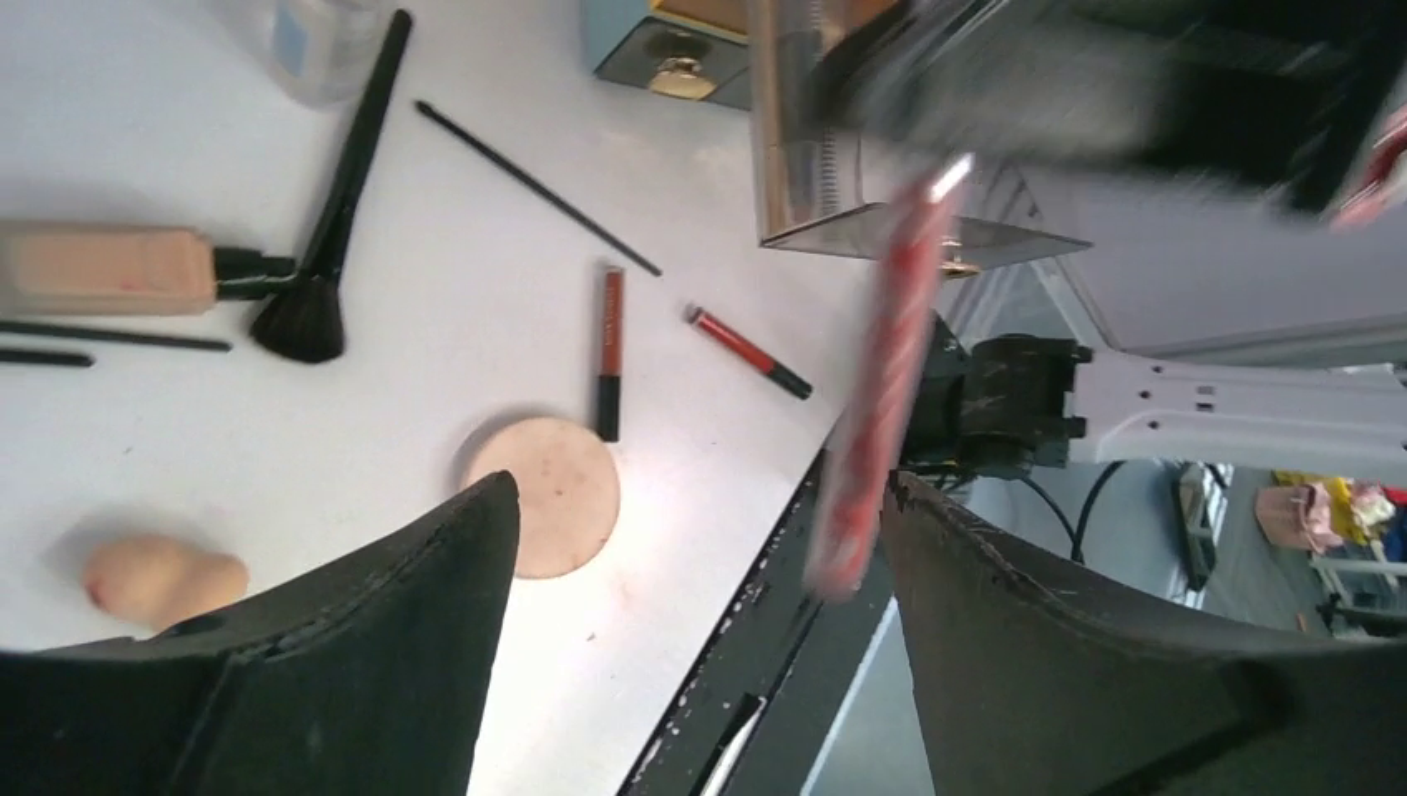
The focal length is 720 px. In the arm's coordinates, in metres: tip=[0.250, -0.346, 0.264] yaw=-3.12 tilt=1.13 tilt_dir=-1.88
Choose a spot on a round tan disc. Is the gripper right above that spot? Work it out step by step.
Round tan disc: at (555, 455)
Spot straight below the gripper: (418, 496)
Offset right in the picture ≈ 0.068 m
Offset up in the picture ≈ 0.023 m
Picture right, in the arm's axes = (cos(yaw), sin(yaw)) = (cos(-3.12), sin(-3.12)) = (-1.000, -0.022)
Picture up, in the arm's axes = (-sin(yaw), cos(yaw)) = (0.022, -1.000)
Move = offset right * picture right + offset up * picture up = 0.068 * (-1.000, -0.022) + 0.023 * (0.022, -1.000) = (-0.067, -0.024) m
Goal = tip + move = (0.250, -0.346) + (-0.067, -0.024) = (0.183, -0.370) m
Length of the move = sqrt((-0.067)^2 + (-0.024)^2) = 0.071 m
Lined up (within 0.02 m)? 0.071 >= 0.02, so no
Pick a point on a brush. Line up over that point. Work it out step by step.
Brush: at (296, 330)
Spot straight below the gripper: (418, 496)
Offset right in the picture ≈ -0.060 m
Offset up in the picture ≈ 0.074 m
Picture right, in the arm's axes = (cos(yaw), sin(yaw)) = (cos(-3.12), sin(-3.12)) = (-1.000, -0.022)
Picture up, in the arm's axes = (-sin(yaw), cos(yaw)) = (0.022, -1.000)
Move = offset right * picture right + offset up * picture up = -0.060 * (-1.000, -0.022) + 0.074 * (0.022, -1.000) = (0.062, -0.073) m
Goal = tip + move = (0.250, -0.346) + (0.062, -0.073) = (0.312, -0.419) m
Length of the move = sqrt(0.062^2 + (-0.073)^2) = 0.096 m
Lined up before moving (within 0.02 m)? 0.096 >= 0.02, so no
